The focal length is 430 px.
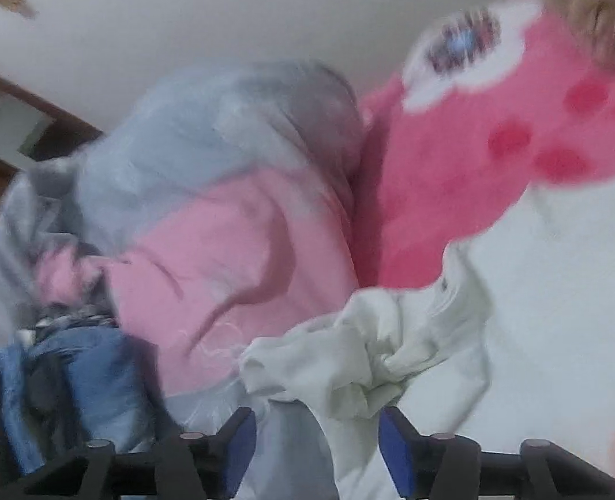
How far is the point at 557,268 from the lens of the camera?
0.253m

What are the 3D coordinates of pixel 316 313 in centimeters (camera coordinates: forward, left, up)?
(33.4, -0.7, -4.9)

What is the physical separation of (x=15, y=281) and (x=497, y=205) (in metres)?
0.533

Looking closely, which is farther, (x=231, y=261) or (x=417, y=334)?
(x=231, y=261)

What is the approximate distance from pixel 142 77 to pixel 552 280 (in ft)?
5.067

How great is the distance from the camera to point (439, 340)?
282mm

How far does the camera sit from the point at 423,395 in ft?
0.910

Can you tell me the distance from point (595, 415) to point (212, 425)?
0.262 metres

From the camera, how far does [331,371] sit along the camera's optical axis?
0.927 ft

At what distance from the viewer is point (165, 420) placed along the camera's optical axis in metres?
0.316

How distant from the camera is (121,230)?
1.491 feet

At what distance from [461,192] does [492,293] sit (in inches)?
4.78

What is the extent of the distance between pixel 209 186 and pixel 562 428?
33.8 cm

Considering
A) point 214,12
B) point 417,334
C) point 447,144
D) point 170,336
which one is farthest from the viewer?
point 214,12

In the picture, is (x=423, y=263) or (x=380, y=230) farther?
(x=380, y=230)

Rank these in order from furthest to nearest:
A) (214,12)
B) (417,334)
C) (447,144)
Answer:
(214,12) → (447,144) → (417,334)

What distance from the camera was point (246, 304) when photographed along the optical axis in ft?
1.057

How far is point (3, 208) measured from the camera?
46.7 cm

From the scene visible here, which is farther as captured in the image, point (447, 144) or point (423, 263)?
point (447, 144)

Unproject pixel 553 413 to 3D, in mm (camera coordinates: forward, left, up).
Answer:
(208, -144, -90)

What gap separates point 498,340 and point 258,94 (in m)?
0.308

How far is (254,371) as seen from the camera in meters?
0.292

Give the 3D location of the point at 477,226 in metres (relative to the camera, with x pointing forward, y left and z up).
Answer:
(0.340, -0.141, 0.023)
